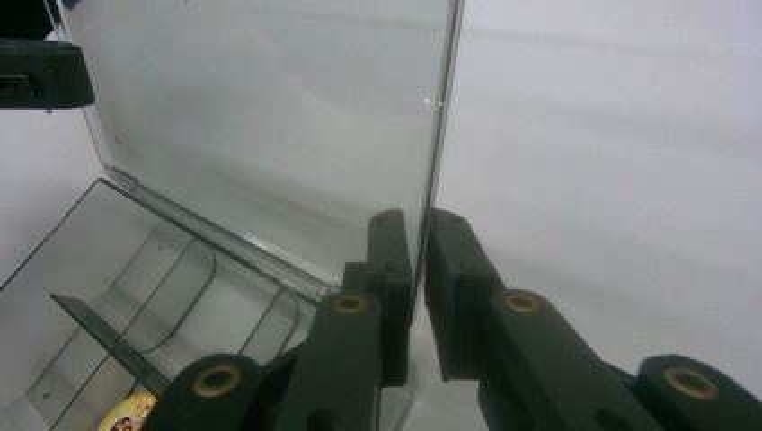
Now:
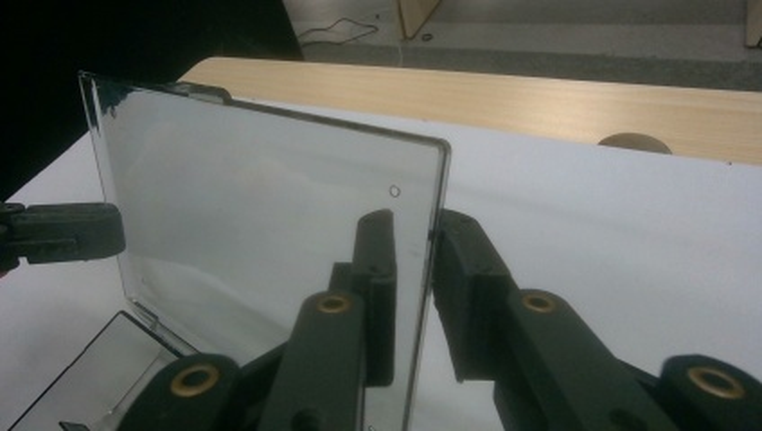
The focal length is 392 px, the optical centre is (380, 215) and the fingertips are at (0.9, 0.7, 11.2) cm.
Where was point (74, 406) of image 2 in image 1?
[63, 279]
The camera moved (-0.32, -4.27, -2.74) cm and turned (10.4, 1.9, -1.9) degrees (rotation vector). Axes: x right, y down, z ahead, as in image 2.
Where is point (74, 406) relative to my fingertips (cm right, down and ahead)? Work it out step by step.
In image 1: (63, 279)
Lens distortion: small
Without the rotation = (63, 279) rotated by (-10.4, -1.9, 1.9) degrees = (22, 346)
Disparity in y = 346 - 406 = -60 px
Pixels from centre = 346 - 215 = 131 px
Depth = (focal length * move down - pixels from centre * move ahead) / disparity = (392 * (-4.27) - 131 * (-2.74)) / (-60) = (-1673.84 - (-358.94)) / (-60) = -1314.9 / (-60) = 21.9 cm
Right of the camera: about -17.3 cm
Down from the camera: about 10.8 cm
From the fingertips = (right, down, depth) - fingertips = (-17.3, 10.8, 21.9) - (0.9, 0.7, 11.2) = (-18.2, 10.1, 10.7) cm
Would the fingertips close on that exact spot? no
